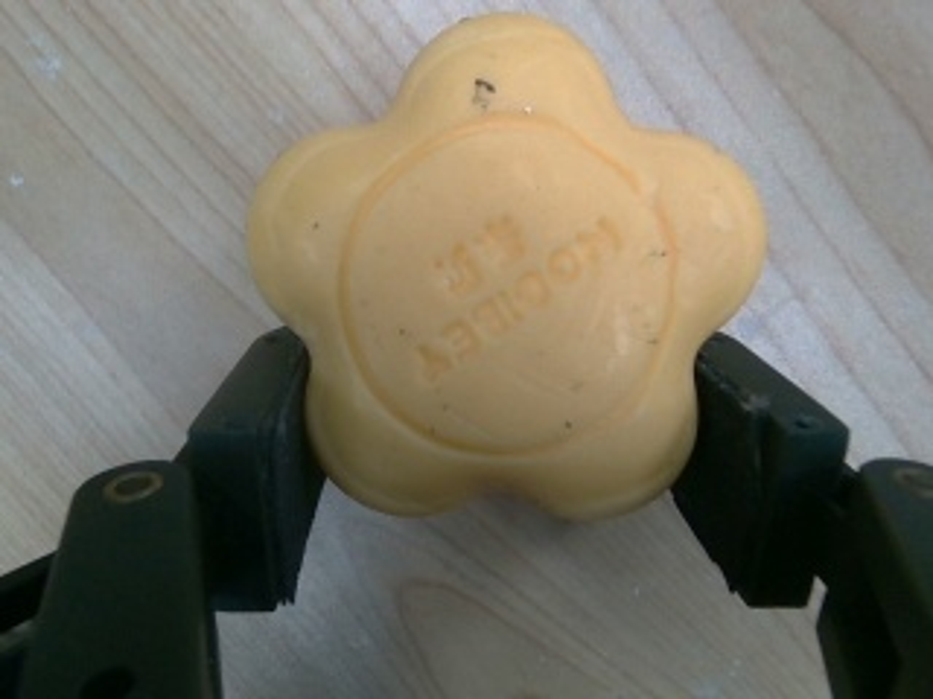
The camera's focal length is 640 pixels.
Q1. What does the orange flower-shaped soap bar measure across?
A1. 5.9 cm

